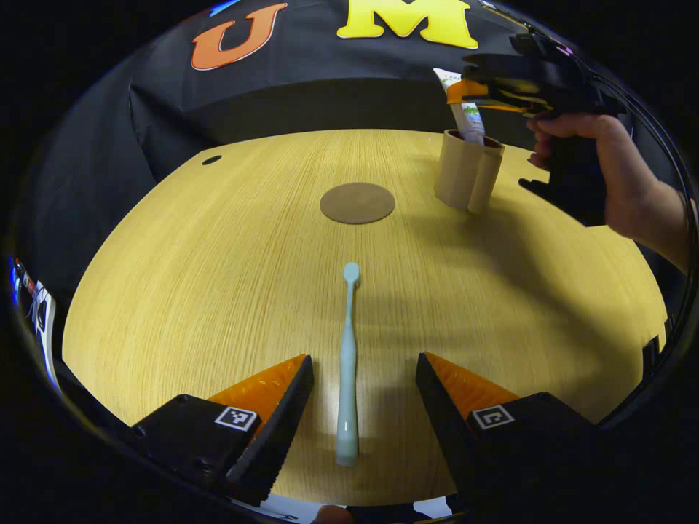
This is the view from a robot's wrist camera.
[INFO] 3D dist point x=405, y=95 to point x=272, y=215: 19.3 in
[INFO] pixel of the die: not in this picture
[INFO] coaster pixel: x=357, y=202
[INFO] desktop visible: yes
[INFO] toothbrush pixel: x=348, y=364
